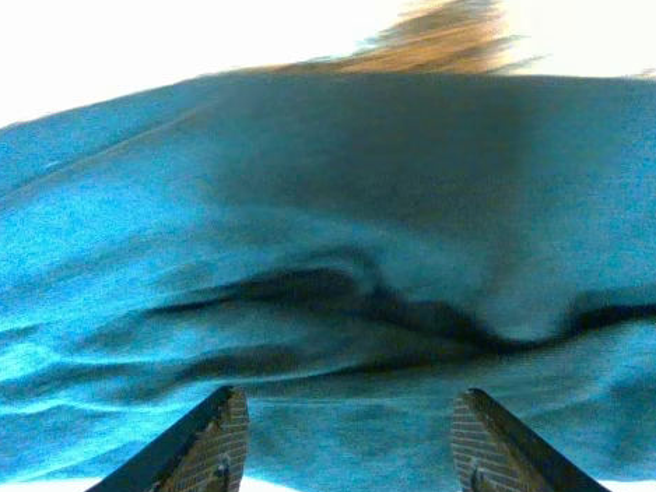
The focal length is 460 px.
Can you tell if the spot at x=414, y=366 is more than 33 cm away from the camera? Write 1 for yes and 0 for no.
0
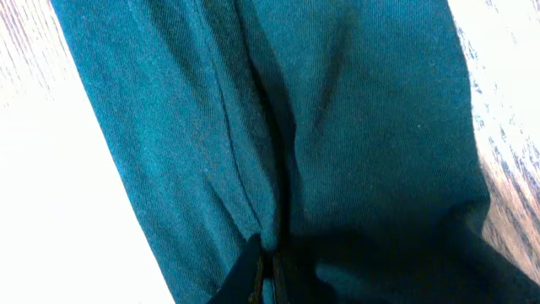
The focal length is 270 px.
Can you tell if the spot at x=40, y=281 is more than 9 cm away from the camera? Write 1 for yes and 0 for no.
1
